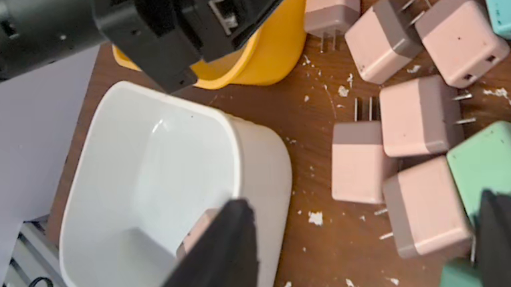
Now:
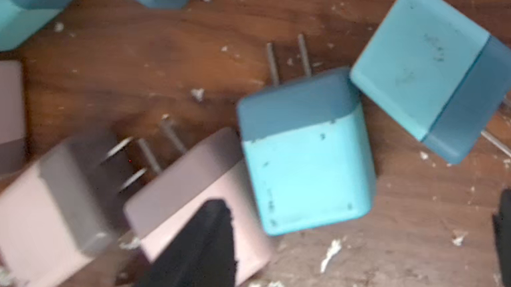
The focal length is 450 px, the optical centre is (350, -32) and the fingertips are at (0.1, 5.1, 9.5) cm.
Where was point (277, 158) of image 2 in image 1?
out of view
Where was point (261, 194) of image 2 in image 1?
[491, 6]
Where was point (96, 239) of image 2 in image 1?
[400, 43]
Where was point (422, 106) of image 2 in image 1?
out of view
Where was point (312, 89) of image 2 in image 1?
out of view
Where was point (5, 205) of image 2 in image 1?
[355, 28]
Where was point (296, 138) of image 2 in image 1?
out of view
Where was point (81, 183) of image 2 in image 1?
[393, 13]
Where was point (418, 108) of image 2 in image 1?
out of view
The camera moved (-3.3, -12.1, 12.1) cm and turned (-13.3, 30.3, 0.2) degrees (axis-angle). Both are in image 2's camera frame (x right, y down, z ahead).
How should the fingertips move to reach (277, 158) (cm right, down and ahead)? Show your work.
Match in image 1: out of view, so can't triangulate
Depth ≈ 16.2 cm
Right of the camera ≈ -2.6 cm
Down from the camera ≈ 6.4 cm
Offset = (right, down, depth) - fingertips = (-2.6, 6.4, 16.2) - (0.1, 5.1, 9.5) = (-2.7, 1.3, 6.7) cm
Between the fingers? no
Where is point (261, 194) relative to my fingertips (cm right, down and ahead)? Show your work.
Match in image 1: (491, 6)
Lens distortion: small
Without the rotation = (491, 6) rotated by (13.3, -30.3, -0.2) degrees = (246, -101)
Shift in y = -101 - 194 = -295 px
Pixels from centre = -101 - (-32) = -69 px
Depth = (focal length * move down - pixels from centre * move ahead) / shift = (450 * (-12.1) - (-69) * 12.1) / (-295) = (-5445 - (-834.9)) / (-295) = -4610.1 / (-295) = 15.6 cm
Right of the camera ≈ -3.1 cm
Down from the camera ≈ 7.3 cm
Offset = (right, down, depth) - fingertips = (-3.1, 7.3, 15.6) - (0.1, 5.1, 9.5) = (-3.2, 2.2, 6.1) cm
Between the fingers? no
